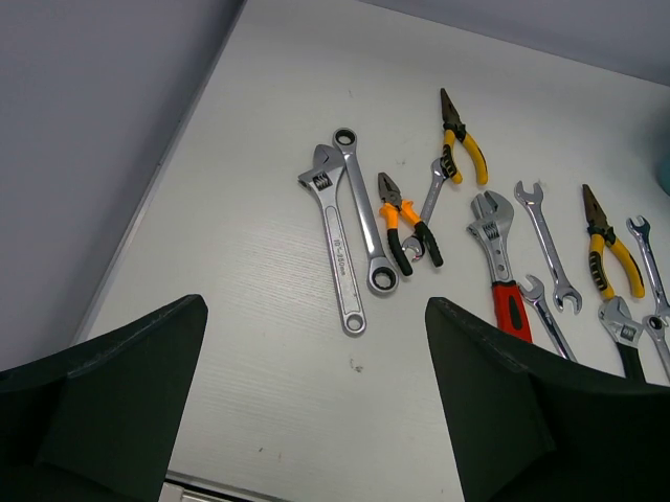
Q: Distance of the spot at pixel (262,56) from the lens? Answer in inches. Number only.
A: 23.0
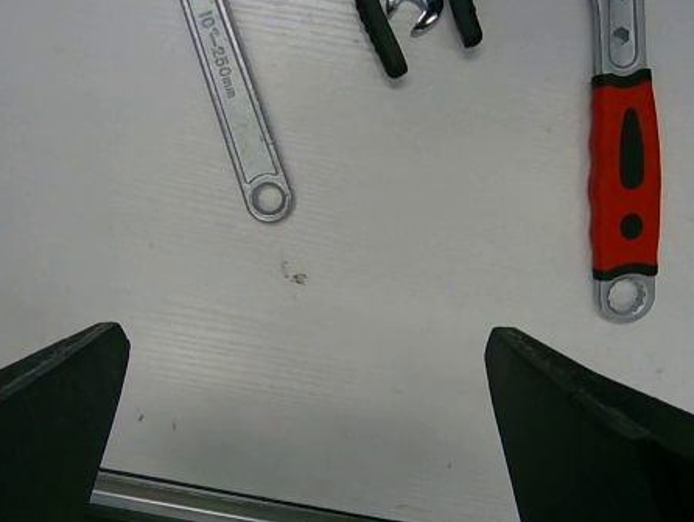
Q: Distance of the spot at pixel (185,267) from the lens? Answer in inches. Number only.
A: 13.3
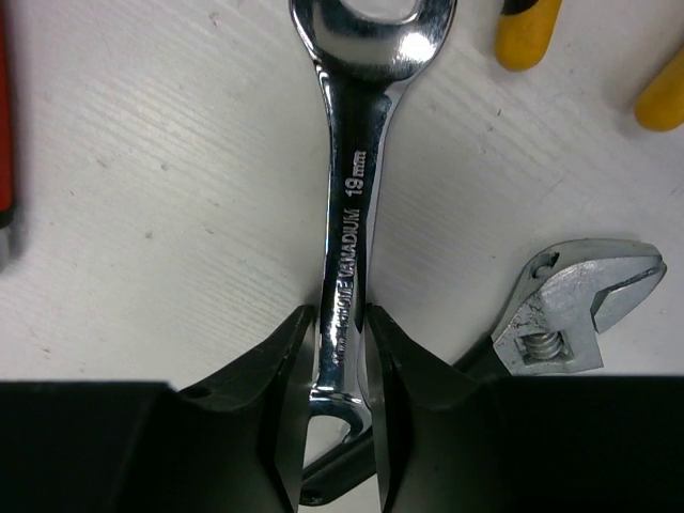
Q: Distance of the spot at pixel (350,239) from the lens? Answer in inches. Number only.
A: 5.0
